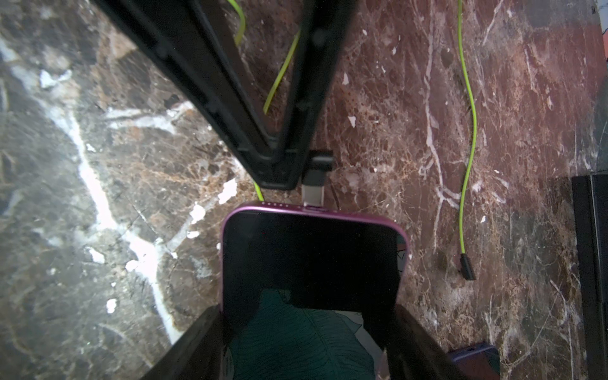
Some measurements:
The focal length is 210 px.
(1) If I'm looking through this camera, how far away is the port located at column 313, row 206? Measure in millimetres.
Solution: approx. 79 mm
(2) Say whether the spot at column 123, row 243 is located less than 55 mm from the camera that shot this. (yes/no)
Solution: no
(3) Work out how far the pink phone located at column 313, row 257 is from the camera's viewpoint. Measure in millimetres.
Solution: approx. 79 mm
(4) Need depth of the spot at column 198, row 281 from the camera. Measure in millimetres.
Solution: approx. 120 mm
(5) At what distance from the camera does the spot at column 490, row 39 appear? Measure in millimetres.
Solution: approx. 215 mm
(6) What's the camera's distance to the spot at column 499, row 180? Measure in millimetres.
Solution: approx. 216 mm
